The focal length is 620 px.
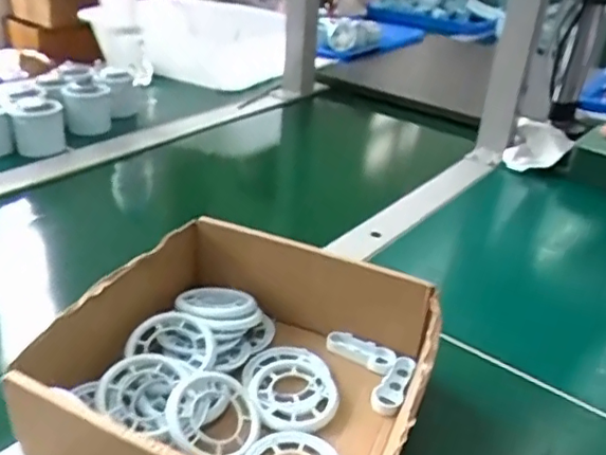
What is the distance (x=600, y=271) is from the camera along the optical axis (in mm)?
814

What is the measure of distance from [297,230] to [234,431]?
2.647ft

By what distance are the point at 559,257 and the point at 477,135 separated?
0.692ft

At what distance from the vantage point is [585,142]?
75.4cm

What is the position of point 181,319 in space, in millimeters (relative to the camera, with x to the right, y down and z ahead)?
(-82, 62, 417)

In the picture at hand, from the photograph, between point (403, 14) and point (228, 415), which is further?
point (403, 14)

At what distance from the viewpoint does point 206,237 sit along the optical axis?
46.2 cm

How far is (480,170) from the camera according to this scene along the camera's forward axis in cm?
77.6

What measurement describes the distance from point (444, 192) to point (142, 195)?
0.51m

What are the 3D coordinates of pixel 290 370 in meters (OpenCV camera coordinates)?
(-0.009, 0.096, 0.415)

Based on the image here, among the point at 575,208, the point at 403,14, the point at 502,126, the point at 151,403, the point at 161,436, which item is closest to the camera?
the point at 161,436

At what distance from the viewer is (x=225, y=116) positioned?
986mm

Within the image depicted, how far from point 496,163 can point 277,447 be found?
54.8cm

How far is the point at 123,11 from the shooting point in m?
0.94

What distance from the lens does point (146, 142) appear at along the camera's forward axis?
946 mm

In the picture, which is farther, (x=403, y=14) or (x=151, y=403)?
(x=403, y=14)

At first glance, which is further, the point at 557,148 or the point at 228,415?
the point at 557,148

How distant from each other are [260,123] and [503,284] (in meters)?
0.45

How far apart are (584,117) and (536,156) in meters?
0.09

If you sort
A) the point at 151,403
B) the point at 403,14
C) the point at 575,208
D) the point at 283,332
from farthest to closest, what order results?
the point at 403,14 → the point at 575,208 → the point at 283,332 → the point at 151,403

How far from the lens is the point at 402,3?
5.254 feet

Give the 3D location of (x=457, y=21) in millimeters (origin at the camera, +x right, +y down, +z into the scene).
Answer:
(412, -549, 1653)

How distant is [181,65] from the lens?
48.57 inches
